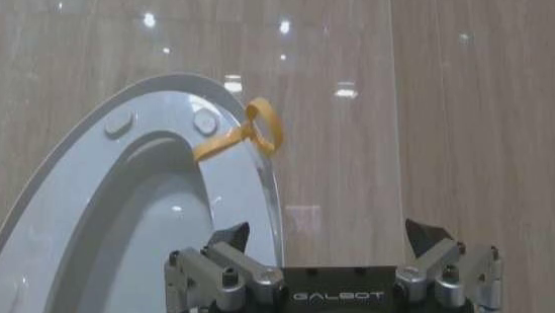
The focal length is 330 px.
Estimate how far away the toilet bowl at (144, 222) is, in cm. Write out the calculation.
Physical size ~ 37.4 cm
Endpoints: (5, 222), (280, 222)
Size in pixels = 280 - 5 = 275 px
Depth = focal length * physical size / size in pixels = 330 * 37.4 / 275 = 44.9 cm
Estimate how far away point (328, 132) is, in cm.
83.0
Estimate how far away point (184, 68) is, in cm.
83.1
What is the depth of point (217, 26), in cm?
86.5
